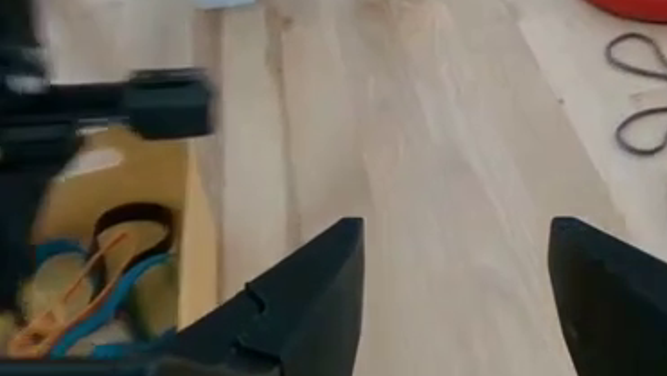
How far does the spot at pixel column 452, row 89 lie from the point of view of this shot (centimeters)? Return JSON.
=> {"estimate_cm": 40.7}
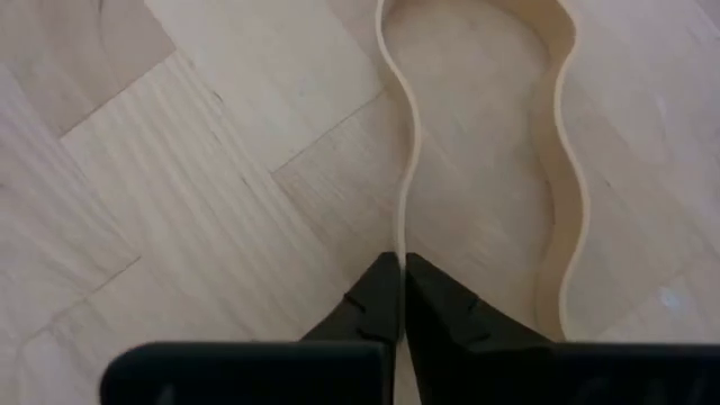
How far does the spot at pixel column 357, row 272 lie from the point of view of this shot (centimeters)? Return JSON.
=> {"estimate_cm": 11.0}
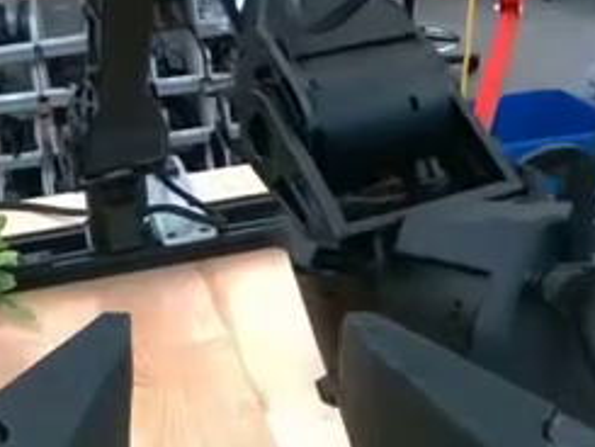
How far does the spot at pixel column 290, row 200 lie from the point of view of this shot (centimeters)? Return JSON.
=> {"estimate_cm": 28.0}
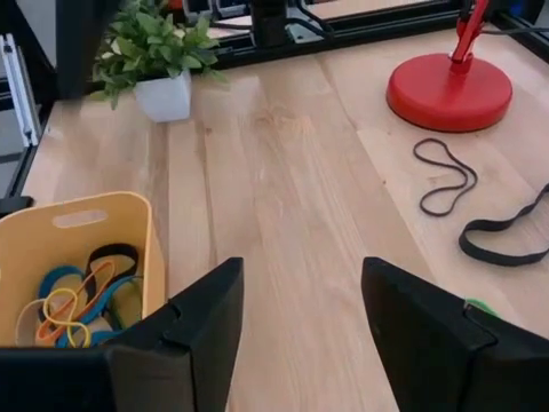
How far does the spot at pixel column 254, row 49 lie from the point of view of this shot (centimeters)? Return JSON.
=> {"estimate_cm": 58.6}
